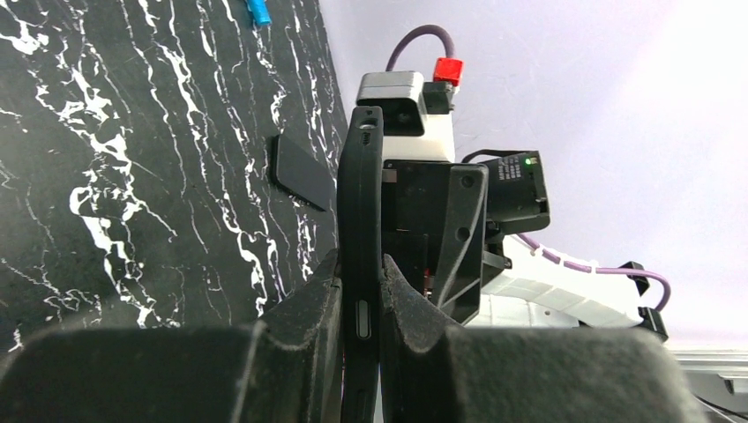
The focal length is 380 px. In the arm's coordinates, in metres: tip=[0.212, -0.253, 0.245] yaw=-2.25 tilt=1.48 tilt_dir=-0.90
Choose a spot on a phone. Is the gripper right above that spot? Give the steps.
Phone: pixel (360, 219)
Where the gripper would land: (13, 306)
Offset right in the image ≈ -0.036 m, ignoring height (the point only appears right of the landing spot because of the viewpoint)
Offset up in the image ≈ 0.000 m
Image right, in the arm's axes = (cos(yaw), sin(yaw)) = (cos(-2.25), sin(-2.25)) = (-0.628, -0.778)
Image up, in the arm's axes = (-sin(yaw), cos(yaw)) = (0.778, -0.628)
Move = offset right × image right + offset up × image up = -0.036 × (-0.628, -0.778) + 0.000 × (0.778, -0.628) = (0.023, 0.028) m
Goal = tip + move = (0.212, -0.253) + (0.023, 0.028) = (0.235, -0.225) m
Distance to move = √(0.023² + 0.028²) = 0.036 m
Lined up (within 0.02 m)? 0.036 ≥ 0.02, so no
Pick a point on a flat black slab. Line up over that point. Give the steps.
Flat black slab: pixel (302, 172)
Where the gripper would land: (13, 306)
Offset right in the image ≈ 0.268 m
Offset up in the image ≈ 0.247 m
Image right, in the arm's axes = (cos(yaw), sin(yaw)) = (cos(-2.25), sin(-2.25)) = (-0.628, -0.778)
Image up, in the arm's axes = (-sin(yaw), cos(yaw)) = (0.778, -0.628)
Move = offset right × image right + offset up × image up = 0.268 × (-0.628, -0.778) + 0.247 × (0.778, -0.628) = (0.024, -0.364) m
Goal = tip + move = (0.212, -0.253) + (0.024, -0.364) = (0.236, -0.617) m
Distance to move = √(0.024² + (-0.364)²) = 0.365 m
Lined up before moving (within 0.02 m)? 0.365 ≥ 0.02, so no
